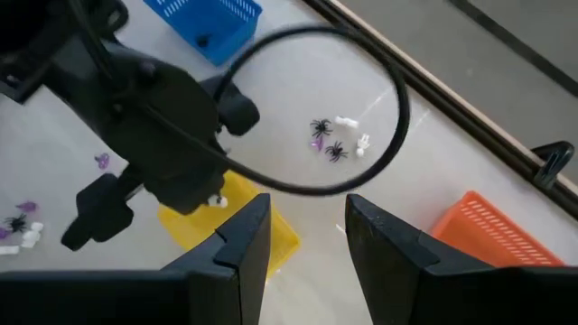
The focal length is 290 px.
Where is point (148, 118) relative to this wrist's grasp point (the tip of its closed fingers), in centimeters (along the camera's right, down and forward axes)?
(-8.5, -4.1, 4.8)

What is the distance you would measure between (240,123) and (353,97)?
24.0 cm

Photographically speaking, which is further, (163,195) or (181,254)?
(181,254)

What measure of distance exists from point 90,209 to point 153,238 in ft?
0.597

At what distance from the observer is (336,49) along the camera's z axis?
0.481 m

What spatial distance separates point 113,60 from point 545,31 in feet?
6.648

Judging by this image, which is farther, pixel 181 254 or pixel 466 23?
pixel 466 23

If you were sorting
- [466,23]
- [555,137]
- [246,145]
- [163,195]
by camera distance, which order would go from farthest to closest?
1. [466,23]
2. [555,137]
3. [246,145]
4. [163,195]

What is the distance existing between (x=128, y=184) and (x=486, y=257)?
456 mm

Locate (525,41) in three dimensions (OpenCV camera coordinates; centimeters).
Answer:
(119.9, -60.5, 146.4)

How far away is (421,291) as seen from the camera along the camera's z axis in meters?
0.061

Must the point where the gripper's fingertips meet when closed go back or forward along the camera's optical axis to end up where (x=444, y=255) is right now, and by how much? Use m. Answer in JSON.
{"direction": "back", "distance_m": 0.045}

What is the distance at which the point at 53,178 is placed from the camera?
1.421 ft

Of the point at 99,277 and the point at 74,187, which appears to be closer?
the point at 99,277

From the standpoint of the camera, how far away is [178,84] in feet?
0.526

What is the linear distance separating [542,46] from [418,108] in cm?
155.0

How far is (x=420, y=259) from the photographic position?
0.207ft

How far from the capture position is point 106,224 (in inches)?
10.00

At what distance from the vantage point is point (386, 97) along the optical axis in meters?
0.462

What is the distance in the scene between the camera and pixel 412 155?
44.1 cm

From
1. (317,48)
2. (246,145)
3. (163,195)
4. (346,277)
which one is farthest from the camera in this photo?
(317,48)

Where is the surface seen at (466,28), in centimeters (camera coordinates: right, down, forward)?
(90.6, -67.1, 146.9)

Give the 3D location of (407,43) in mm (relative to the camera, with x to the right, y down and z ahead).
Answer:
(592, -577, 1436)

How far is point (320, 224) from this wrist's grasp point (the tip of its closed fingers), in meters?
0.319

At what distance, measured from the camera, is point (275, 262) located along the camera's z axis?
36.8 cm

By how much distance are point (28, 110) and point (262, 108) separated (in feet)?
1.210

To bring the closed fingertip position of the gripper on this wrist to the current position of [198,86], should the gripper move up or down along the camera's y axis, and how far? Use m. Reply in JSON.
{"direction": "up", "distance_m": 0.062}
